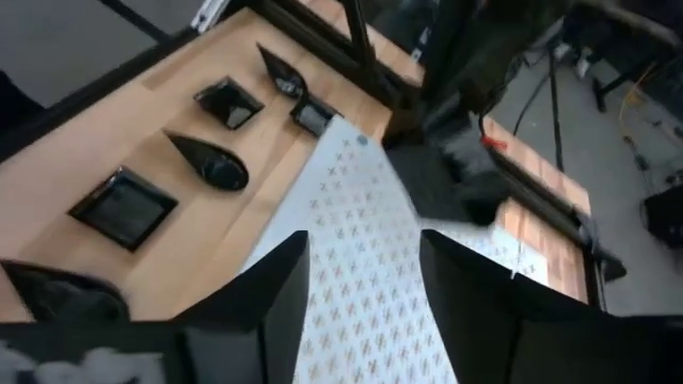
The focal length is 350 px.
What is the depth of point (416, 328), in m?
0.217
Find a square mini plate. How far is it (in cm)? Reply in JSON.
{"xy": [126, 207], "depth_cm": 31.0}
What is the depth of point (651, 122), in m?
3.978
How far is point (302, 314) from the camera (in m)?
0.094
